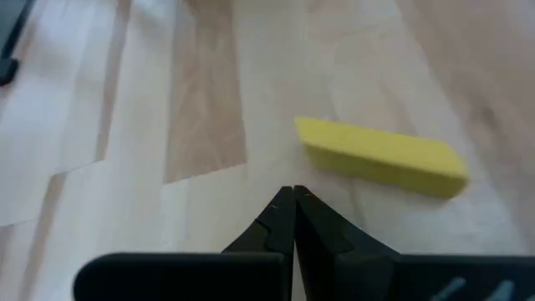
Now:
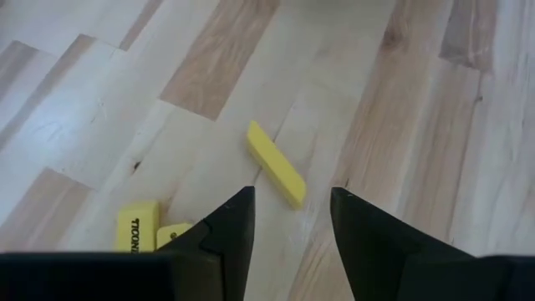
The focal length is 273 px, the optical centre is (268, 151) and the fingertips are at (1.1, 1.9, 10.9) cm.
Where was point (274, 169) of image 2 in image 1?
[376, 156]
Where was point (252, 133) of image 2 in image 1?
[307, 132]
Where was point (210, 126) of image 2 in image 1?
[246, 170]
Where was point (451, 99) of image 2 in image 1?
out of view
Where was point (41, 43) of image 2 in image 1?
[14, 215]
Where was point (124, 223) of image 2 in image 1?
out of view
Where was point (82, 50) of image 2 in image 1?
[58, 193]
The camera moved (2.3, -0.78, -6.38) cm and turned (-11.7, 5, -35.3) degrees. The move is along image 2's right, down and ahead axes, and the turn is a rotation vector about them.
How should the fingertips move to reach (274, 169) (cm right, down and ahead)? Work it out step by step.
In image 1: (376, 156)
Lens distortion: small
With the camera's turn undone = (376, 156) rotated by (11.7, -5, 35.3) degrees = (345, 157)
Parallax in x = 345 − 274 = 71 px
Pixels from centre = 345 − 268 = 77 px
Depth = (focal length × move right − pixels from centre × move ahead) / parallax = (273 × 2.3 − 77 × (-6.38)) / 71 = (627.9 − (-491.26)) / 71 = 1119.16 / 71 = 15.8 cm
Right of the camera = (x − centre x) × depth / focal length = (274 − 268) × 15.8 / 273 = 0.3 cm
Down from the camera = (y − centre y) × depth / focal length = (169 − 151) × 15.8 / 273 = 1.0 cm
From the fingertips = (right, down, depth) − fingertips = (0.3, 1.0, 15.8) − (1.1, 1.9, 10.9) = (-0.8, -0.9, 4.9) cm
Would the fingertips close on that exact spot? no
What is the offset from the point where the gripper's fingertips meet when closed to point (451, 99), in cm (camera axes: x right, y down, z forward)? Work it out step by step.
In image 1: out of view, so can't triangulate
Estimated depth ≈ 19.5 cm
Right of the camera ≈ 13.3 cm
Down from the camera ≈ -3.8 cm
From the fingertips = (right, down, depth) − fingertips = (13.3, -3.8, 19.5) − (1.1, 1.9, 10.9) = (12.2, -5.7, 8.6) cm
Would the fingertips close on that exact spot? no
